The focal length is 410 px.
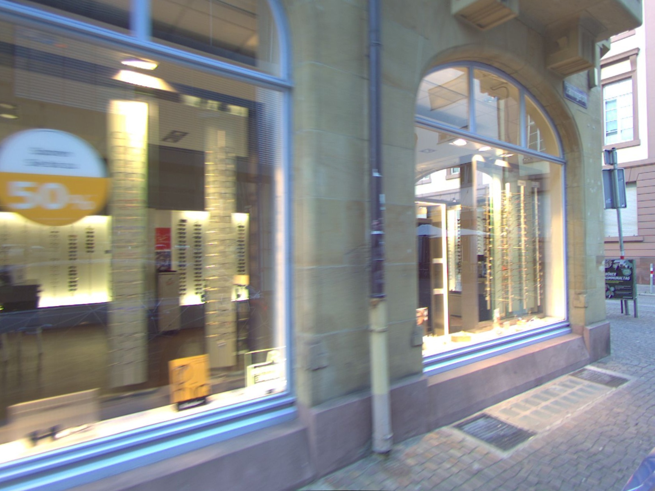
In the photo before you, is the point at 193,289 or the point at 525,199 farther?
the point at 193,289

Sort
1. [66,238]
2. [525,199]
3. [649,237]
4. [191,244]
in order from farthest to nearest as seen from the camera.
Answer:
1. [649,237]
2. [66,238]
3. [191,244]
4. [525,199]

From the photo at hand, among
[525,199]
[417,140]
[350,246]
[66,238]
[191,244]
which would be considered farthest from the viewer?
[66,238]

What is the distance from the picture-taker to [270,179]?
9.61 ft

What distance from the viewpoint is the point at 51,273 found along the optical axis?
8451 mm

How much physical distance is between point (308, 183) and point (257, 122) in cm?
65

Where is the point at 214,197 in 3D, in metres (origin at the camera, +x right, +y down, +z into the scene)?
(-0.77, -0.32, 2.82)

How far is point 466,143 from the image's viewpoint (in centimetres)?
442

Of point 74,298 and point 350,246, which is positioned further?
point 74,298

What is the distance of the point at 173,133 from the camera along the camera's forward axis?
5917mm

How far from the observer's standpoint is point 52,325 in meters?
8.28

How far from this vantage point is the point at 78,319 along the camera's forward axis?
28.0 ft

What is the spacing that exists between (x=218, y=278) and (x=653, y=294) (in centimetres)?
1575

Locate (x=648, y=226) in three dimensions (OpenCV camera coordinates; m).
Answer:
(12.75, -0.72, 15.59)

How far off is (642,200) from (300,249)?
18345 mm

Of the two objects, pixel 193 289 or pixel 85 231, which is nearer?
pixel 193 289

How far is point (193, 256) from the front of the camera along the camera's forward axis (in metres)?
8.18

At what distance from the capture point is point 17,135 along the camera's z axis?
1965mm

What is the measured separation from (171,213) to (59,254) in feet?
8.72

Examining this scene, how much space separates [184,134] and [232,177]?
3.74m

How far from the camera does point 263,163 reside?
3238mm

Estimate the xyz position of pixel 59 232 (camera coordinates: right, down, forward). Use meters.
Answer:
(-5.46, -0.26, 8.54)

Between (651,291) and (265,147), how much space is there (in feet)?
52.1
